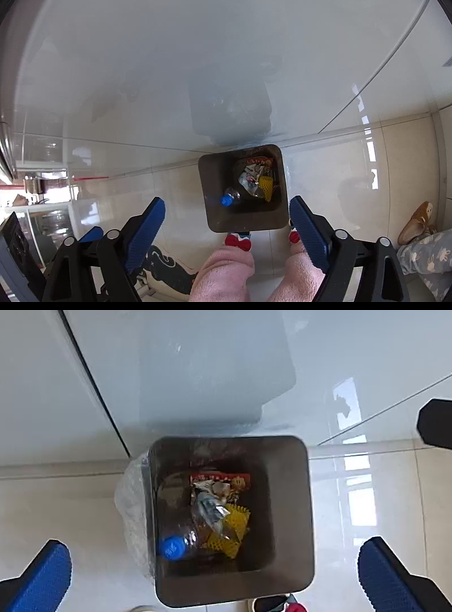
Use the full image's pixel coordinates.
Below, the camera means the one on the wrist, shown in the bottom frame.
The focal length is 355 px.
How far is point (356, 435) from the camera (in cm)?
65.6
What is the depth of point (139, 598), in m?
0.664
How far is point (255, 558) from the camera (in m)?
0.520
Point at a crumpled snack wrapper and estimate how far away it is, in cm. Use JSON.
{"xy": [213, 498], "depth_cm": 48.3}
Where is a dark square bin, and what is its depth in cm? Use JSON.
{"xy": [294, 515], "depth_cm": 45.3}
